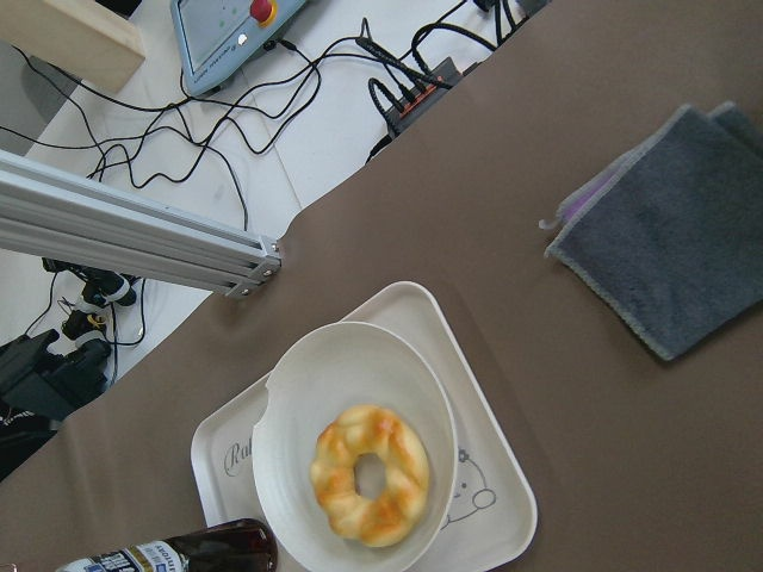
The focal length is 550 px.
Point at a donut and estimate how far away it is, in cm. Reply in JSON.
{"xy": [364, 429], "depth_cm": 42.0}
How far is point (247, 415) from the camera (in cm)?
52.5
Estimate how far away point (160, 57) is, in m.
0.876
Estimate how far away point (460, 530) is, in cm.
38.4
